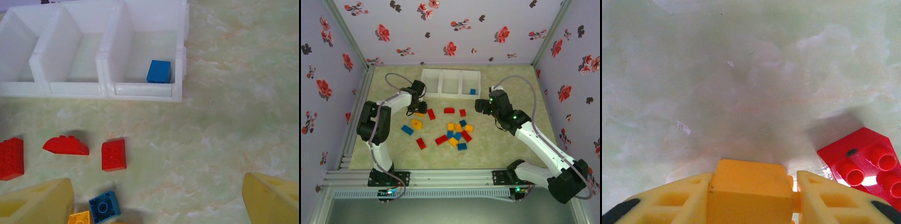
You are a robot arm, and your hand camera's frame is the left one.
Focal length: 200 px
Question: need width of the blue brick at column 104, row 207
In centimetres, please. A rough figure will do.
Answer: 4 cm

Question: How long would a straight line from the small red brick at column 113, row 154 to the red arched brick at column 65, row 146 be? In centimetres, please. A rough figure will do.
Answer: 8 cm

